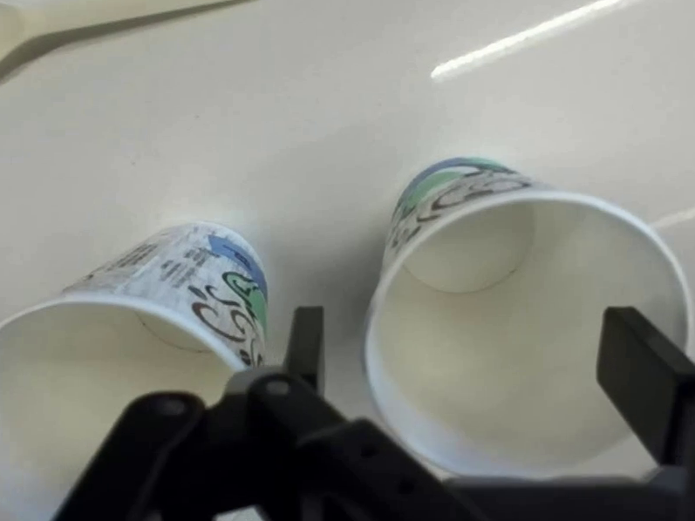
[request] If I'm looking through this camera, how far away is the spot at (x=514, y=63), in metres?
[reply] ~0.255 metres
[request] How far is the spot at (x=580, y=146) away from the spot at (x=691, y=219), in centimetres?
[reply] ~6.1 centimetres
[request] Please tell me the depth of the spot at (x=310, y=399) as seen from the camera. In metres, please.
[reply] ~0.118 metres
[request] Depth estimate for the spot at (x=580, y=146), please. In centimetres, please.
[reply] ~26.7 centimetres
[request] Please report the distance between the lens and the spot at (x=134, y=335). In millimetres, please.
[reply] ~281 millimetres
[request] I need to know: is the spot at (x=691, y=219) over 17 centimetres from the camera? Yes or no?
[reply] yes
